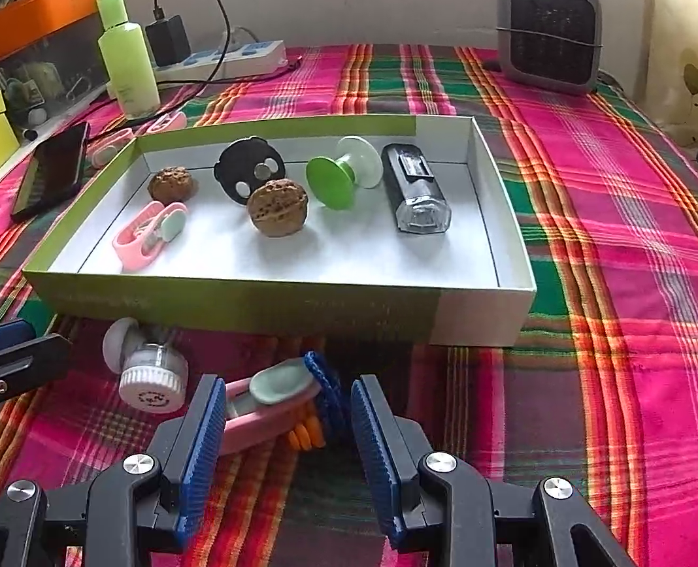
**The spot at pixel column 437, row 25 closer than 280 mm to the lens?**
No

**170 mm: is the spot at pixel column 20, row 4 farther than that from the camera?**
Yes

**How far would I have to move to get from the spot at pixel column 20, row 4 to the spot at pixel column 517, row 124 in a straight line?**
About 647 mm, straight-line.

